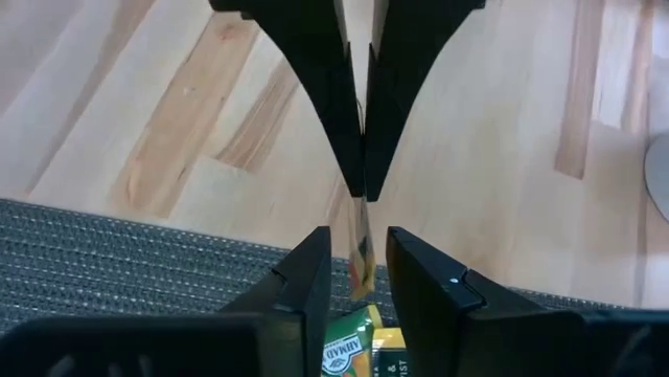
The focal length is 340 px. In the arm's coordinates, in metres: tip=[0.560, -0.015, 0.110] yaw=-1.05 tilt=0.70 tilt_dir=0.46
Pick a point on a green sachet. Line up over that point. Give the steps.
Green sachet: pixel (347, 351)
Spot straight below the gripper: (341, 274)
Error right in the picture ≈ 0.004 m
Error up in the picture ≈ -0.044 m
Picture right, in the arm's axes = (cos(yaw), sin(yaw)) = (cos(-1.05), sin(-1.05)) = (0.498, -0.867)
Picture up, in the arm's axes = (-sin(yaw), cos(yaw)) = (0.867, 0.498)
Move = error right · picture right + error up · picture up = 0.004 · (0.498, -0.867) + (-0.044) · (0.867, 0.498) = (-0.036, -0.025) m
Target = tip + move = (0.560, -0.015) + (-0.036, -0.025) = (0.524, -0.040) m
Length of the move = √((-0.036)² + (-0.025)²) = 0.044 m
Lined up already (within 0.02 m)? 0.044 ≥ 0.02, so no
